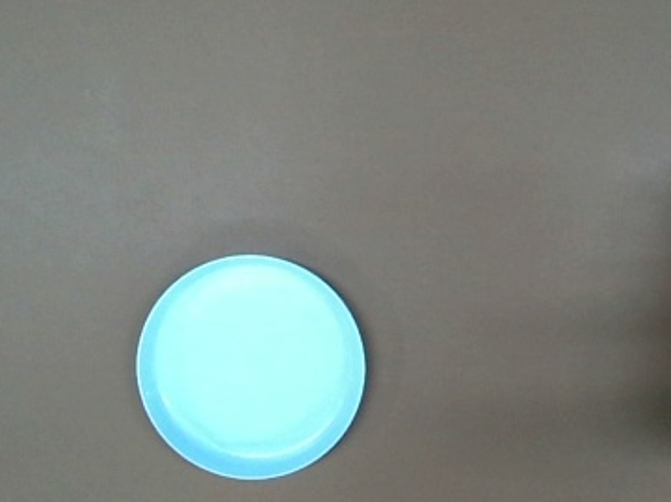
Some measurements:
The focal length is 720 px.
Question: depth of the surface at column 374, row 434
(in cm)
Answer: About 60.6 centimetres

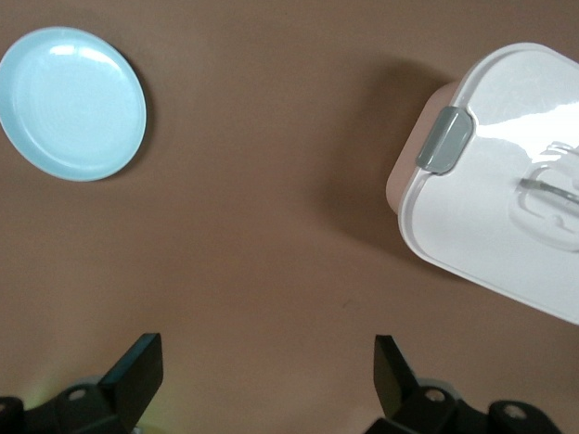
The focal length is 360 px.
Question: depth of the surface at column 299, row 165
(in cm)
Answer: About 50.8 centimetres

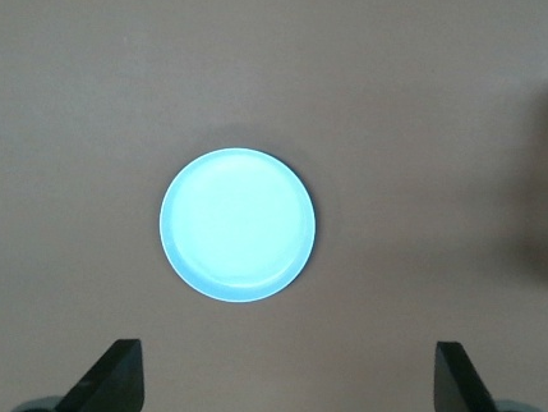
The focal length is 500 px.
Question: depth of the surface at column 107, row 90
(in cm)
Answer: About 61.0 centimetres

